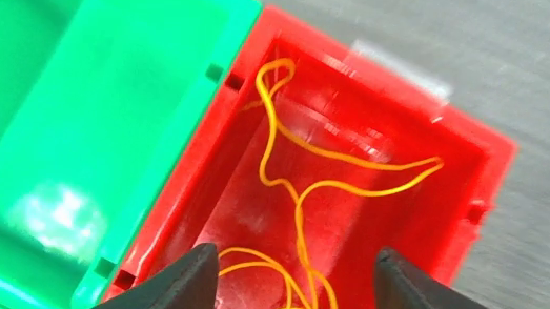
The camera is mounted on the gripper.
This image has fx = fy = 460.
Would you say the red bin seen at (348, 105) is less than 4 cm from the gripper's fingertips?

No

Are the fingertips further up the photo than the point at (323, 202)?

No

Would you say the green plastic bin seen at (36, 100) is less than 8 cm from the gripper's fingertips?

No

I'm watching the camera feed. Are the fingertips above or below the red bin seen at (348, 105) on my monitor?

Below

